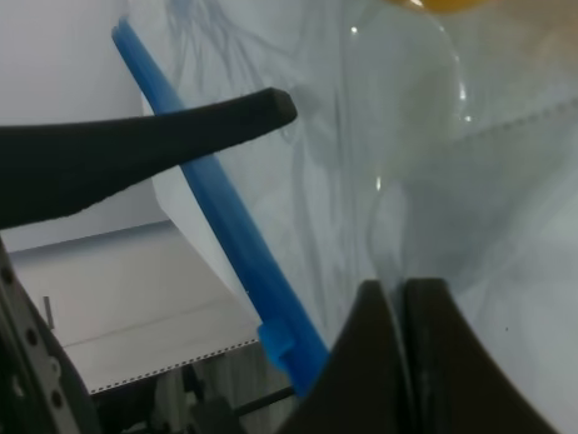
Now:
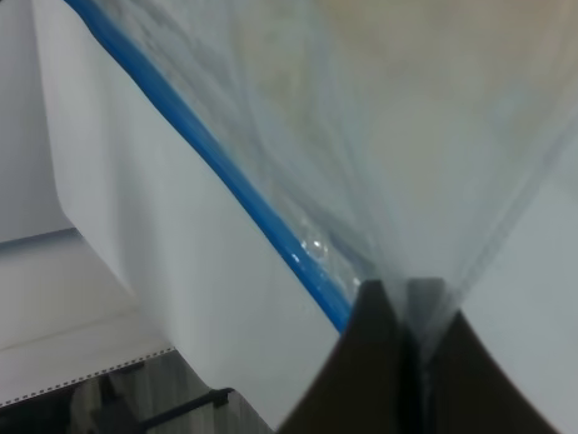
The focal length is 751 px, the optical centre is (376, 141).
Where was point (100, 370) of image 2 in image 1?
[189, 359]
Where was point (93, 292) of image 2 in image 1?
[182, 282]
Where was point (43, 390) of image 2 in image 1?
[134, 378]
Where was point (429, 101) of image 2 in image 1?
[571, 97]
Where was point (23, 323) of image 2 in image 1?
[116, 312]
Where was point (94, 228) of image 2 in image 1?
[190, 222]
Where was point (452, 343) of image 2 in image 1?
on the gripper
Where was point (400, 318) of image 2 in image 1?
on the gripper
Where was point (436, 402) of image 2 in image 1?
on the gripper
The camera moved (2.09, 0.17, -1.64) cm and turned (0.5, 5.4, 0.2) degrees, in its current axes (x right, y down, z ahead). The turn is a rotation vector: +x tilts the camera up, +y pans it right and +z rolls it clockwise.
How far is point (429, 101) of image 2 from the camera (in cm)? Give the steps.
In image 1: (571, 97)
Lens distortion: small
Without the rotation = (571, 97) rotated by (-0.5, -5.4, -0.2) degrees = (497, 104)
Disparity in x = 497 - 429 = 68 px
Pixels from centre = 497 - 376 = 121 px
Depth = (focal length * move right - pixels from centre * move ahead) / disparity = (751 * 2.09 - 121 * (-1.64)) / 68 = (1569.59 - (-198.44)) / 68 = 1768.03 / 68 = 26.0 cm
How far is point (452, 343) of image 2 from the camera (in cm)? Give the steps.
In image 1: it moves with the camera, so can't triangulate
Depth by eye ~ 9.4 cm
